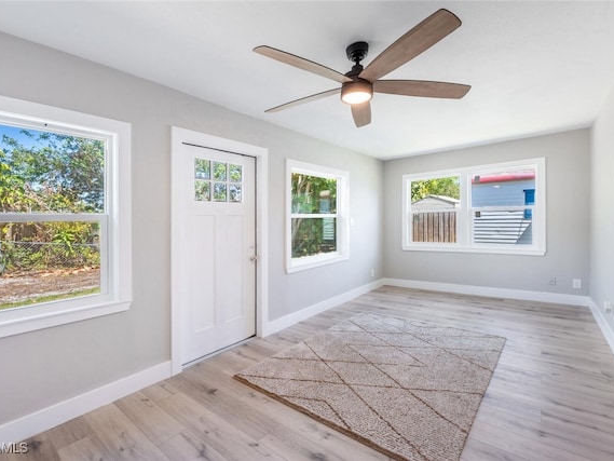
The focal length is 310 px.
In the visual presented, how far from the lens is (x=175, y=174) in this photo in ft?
8.64

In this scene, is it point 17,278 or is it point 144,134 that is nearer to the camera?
point 17,278

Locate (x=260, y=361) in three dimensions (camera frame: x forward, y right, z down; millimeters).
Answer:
(2883, -441, 1227)

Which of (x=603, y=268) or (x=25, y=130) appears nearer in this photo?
(x=25, y=130)

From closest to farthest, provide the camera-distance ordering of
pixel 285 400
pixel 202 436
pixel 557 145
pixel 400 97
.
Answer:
pixel 202 436 → pixel 285 400 → pixel 400 97 → pixel 557 145

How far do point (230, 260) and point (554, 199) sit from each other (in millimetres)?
4707

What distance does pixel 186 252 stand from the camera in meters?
2.80

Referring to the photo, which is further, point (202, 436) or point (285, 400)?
point (285, 400)

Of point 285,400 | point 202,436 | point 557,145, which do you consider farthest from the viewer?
point 557,145

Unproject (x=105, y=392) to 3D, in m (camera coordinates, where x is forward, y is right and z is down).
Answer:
(2.20, -1.47, 1.18)

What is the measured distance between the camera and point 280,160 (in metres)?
3.73

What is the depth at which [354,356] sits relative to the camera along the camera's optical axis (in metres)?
2.96

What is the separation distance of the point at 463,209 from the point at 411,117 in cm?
254

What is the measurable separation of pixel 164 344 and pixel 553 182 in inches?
216

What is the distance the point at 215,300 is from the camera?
309 cm

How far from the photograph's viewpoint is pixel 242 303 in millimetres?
3370

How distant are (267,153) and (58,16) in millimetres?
2086

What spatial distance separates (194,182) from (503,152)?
4.67 m

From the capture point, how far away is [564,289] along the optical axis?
4.58 m

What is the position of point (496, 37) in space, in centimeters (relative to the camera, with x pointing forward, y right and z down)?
(203, 122, -125)

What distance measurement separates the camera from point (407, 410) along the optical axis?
6.95 feet

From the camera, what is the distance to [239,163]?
10.8 feet

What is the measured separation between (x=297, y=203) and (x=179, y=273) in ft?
6.41
